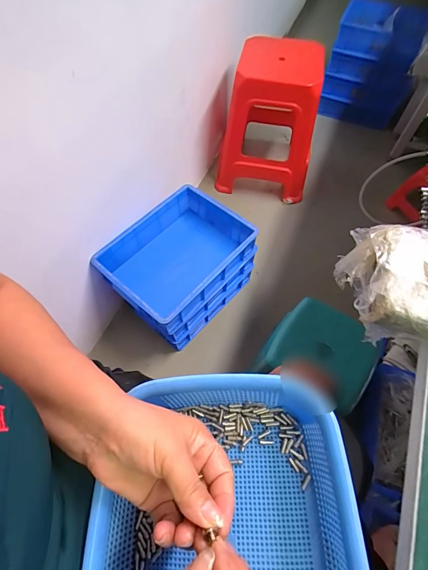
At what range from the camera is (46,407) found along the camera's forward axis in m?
0.252

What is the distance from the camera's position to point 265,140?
162.7 cm

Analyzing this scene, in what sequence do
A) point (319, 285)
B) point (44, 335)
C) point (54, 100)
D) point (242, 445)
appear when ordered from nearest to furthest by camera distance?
point (44, 335), point (242, 445), point (54, 100), point (319, 285)

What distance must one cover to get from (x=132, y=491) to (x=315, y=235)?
1304mm

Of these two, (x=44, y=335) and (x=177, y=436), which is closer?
(x=177, y=436)

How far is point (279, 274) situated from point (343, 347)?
17.91 inches

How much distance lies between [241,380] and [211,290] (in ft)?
2.084

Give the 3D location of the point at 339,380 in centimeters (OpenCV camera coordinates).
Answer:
(30.0, 22.8, 71.7)

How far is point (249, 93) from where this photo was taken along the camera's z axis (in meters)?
1.081

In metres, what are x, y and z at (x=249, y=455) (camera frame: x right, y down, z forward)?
(0.036, 0.174, 0.307)

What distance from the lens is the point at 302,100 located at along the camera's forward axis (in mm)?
1091

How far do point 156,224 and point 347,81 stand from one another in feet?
4.580

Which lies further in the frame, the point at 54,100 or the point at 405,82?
the point at 405,82

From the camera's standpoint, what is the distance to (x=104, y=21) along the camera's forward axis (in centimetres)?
42.0

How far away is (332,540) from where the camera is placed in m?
0.266

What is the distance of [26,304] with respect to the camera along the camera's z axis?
0.303 metres

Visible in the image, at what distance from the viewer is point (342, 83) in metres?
1.599

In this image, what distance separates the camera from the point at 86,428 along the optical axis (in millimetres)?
238

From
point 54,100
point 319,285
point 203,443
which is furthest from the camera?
point 319,285

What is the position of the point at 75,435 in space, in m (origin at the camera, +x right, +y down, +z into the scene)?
(-0.110, 0.120, 0.240)

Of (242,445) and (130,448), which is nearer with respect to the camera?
(130,448)

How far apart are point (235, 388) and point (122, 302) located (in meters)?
0.874

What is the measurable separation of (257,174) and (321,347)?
853mm
